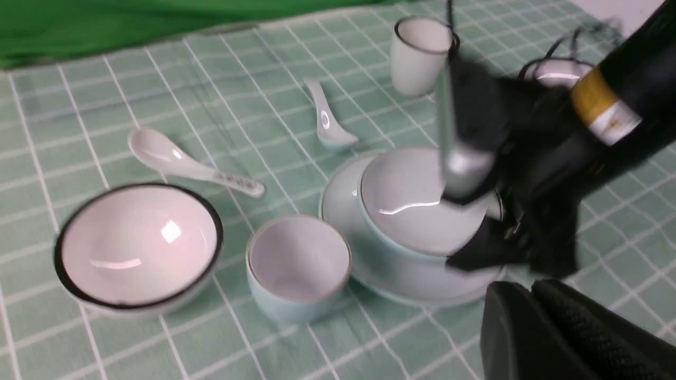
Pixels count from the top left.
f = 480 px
Q: Work out how far the black-rimmed cup at <420, 53> is from the camera's viewpoint. Report lengths in centimetres.
A: Looks like 52.7 centimetres.
Q: Distance of the point at <71, 273> relative to the black-rimmed cup at <420, 53> (centimetres)?
A: ~39.8 centimetres
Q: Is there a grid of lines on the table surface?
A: Yes, there is.
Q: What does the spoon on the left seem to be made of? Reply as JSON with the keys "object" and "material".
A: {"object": "spoon", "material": "ceramic"}
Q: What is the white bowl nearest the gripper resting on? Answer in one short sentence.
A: It is resting on a plate.
